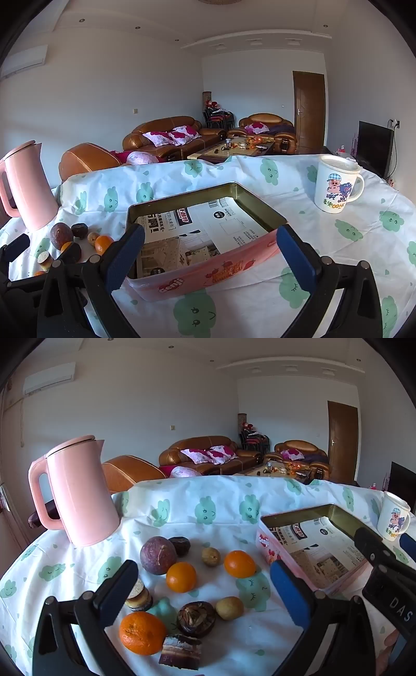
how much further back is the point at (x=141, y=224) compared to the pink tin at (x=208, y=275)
10.3cm
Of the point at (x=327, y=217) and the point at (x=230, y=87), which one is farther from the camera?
the point at (x=230, y=87)
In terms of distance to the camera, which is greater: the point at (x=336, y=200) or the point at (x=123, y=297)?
the point at (x=336, y=200)
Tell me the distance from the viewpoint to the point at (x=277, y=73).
327.6cm
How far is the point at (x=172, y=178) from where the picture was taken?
33.8cm
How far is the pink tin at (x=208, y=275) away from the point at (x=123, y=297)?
11.0cm
